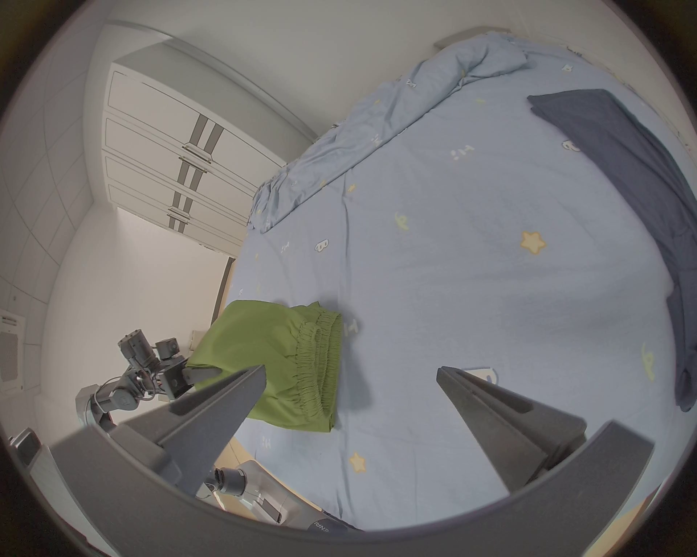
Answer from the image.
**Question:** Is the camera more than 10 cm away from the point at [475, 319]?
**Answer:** Yep.

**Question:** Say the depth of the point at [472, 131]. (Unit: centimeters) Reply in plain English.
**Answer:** Depth: 30.2 cm.

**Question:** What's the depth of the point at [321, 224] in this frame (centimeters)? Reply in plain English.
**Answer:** Depth: 55.3 cm.

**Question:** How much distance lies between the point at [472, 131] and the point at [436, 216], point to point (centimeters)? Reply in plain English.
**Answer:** ~24.7 cm

